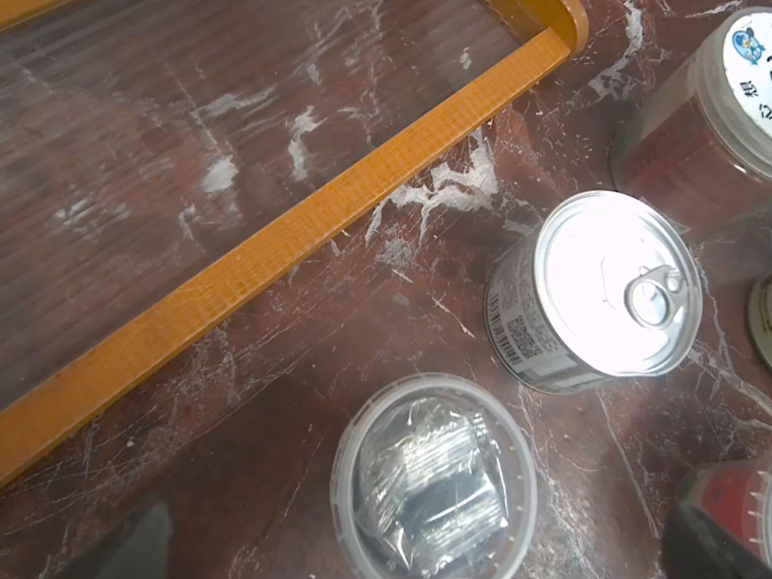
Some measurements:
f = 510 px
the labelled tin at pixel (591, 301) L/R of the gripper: Right
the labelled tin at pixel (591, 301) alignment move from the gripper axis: 7.3cm to the right, then 2.3cm down
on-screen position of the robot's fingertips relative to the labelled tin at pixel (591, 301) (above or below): Below
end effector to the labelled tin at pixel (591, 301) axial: 11.2cm
